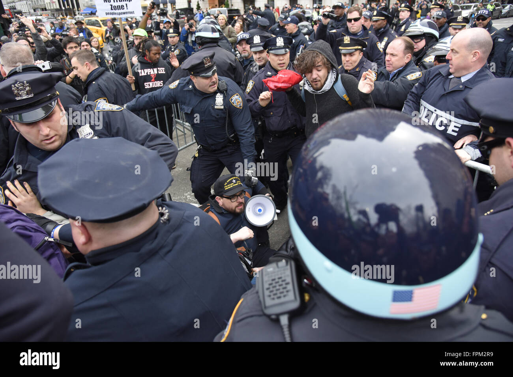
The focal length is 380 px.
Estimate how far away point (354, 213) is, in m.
0.602
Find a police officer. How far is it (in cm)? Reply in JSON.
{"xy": [139, 248], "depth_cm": 84.0}
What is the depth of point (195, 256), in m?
0.893
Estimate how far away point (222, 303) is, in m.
0.910
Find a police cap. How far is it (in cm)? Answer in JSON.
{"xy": [102, 179], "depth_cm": 79.4}
